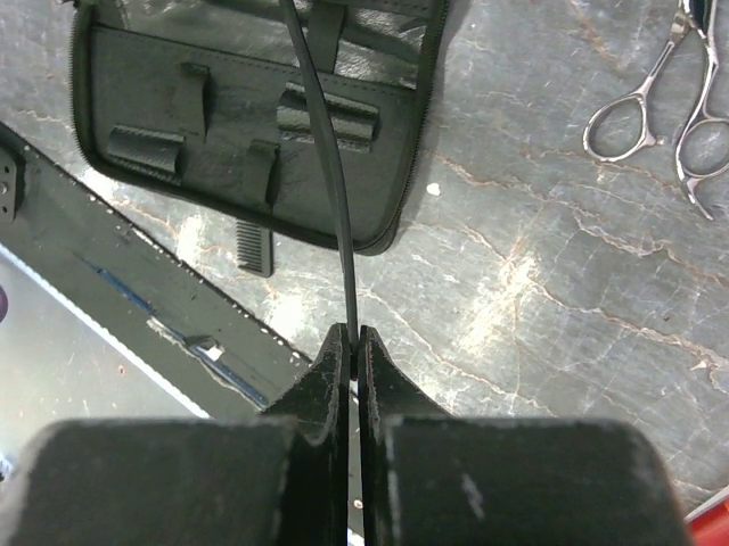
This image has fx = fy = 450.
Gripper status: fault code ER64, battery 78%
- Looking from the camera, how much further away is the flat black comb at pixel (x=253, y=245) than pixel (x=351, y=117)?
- Depth difference is 6.4 centimetres.
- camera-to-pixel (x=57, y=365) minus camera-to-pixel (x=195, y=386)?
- 8.3 centimetres, approximately.
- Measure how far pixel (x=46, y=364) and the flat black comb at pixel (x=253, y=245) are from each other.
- Somewhere around 32.6 centimetres.
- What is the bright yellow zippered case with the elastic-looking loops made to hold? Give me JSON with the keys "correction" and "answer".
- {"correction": "The zippered case is black, not bright yellow.", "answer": "It looks made to hold small tools, with loops inside to keep them in place."}
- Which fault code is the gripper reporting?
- The gripper is reporting fault code ER64.
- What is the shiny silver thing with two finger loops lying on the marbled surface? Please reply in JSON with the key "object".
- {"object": "scissors"}
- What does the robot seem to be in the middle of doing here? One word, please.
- Packing
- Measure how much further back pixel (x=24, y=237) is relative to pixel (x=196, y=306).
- That's about 5.6 centimetres.
